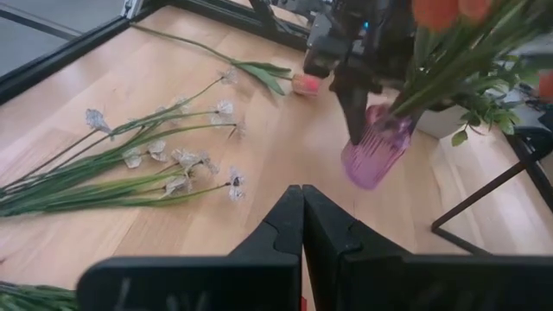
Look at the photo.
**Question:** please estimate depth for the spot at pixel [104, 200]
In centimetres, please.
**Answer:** 24.7cm

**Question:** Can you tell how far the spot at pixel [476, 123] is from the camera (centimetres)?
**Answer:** 40.1cm

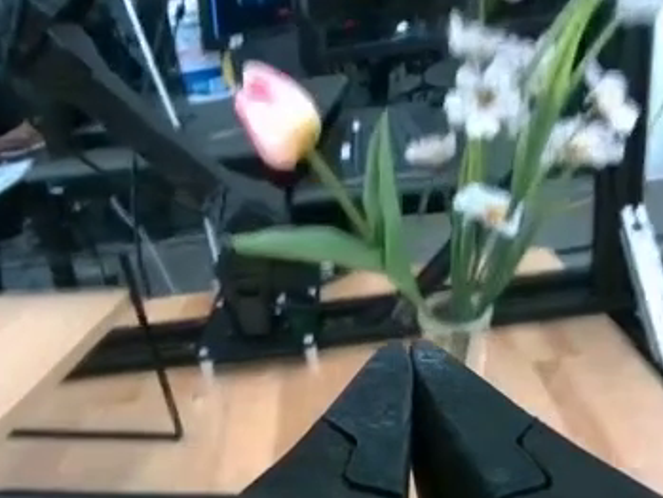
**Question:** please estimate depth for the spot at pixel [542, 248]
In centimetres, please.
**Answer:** 78.9cm

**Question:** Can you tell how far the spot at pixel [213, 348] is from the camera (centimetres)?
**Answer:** 62.9cm

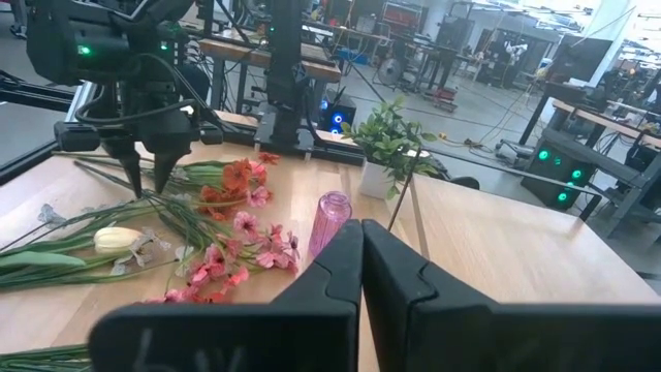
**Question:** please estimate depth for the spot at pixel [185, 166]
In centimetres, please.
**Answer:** 55.6cm

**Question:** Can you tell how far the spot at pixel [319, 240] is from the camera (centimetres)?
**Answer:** 43.3cm

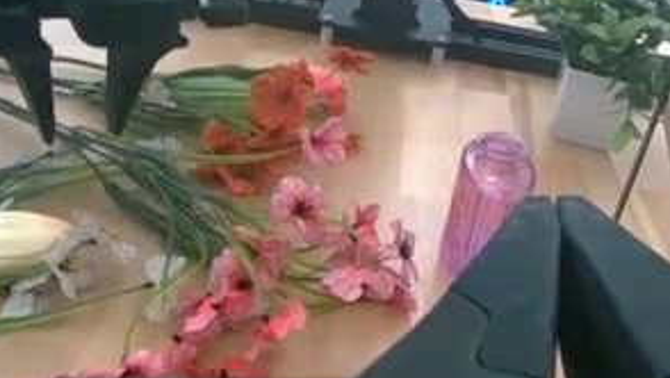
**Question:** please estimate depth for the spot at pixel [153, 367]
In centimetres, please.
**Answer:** 36.3cm

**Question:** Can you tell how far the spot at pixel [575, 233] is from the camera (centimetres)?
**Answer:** 9.0cm

